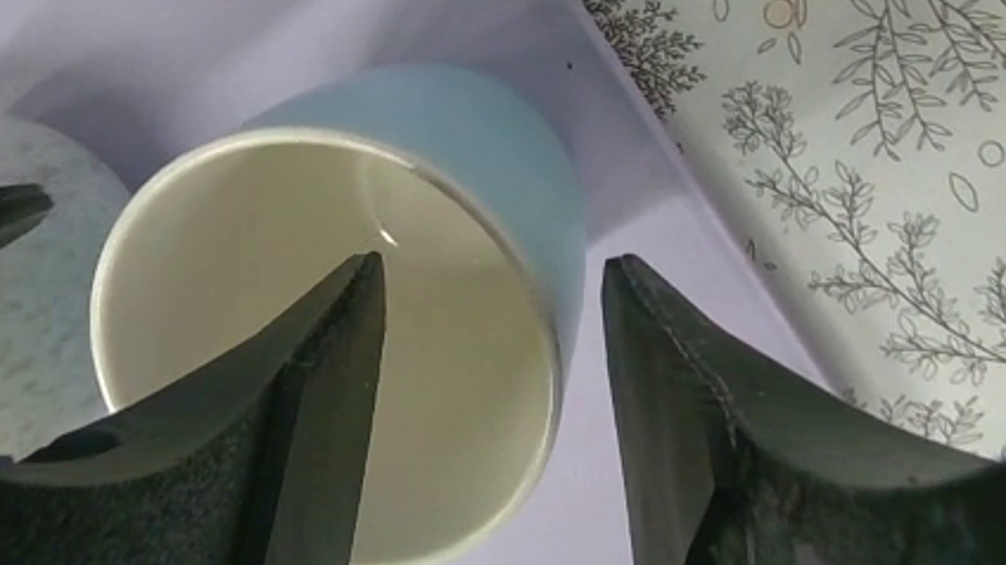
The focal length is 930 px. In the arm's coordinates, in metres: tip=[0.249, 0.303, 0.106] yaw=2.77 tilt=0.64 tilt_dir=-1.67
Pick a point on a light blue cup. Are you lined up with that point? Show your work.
Light blue cup: pixel (190, 238)
Spot straight below the gripper: (537, 191)
Error right in the image ≈ -0.059 m
Error up in the image ≈ -0.003 m
Image right, in the arm's axes = (cos(yaw), sin(yaw)) = (cos(2.77), sin(2.77)) = (-0.932, 0.363)
Image up, in the arm's axes = (-sin(yaw), cos(yaw)) = (-0.363, -0.932)
Move = error right × image right + error up × image up = -0.059 × (-0.932, 0.363) + (-0.003) × (-0.363, -0.932) = (0.056, -0.019) m
Goal = tip + move = (0.249, 0.303) + (0.056, -0.019) = (0.305, 0.284) m
Distance to move = √(0.056² + (-0.019)²) = 0.059 m
Lined up (within 0.02 m)? 0.059 ≥ 0.02, so no
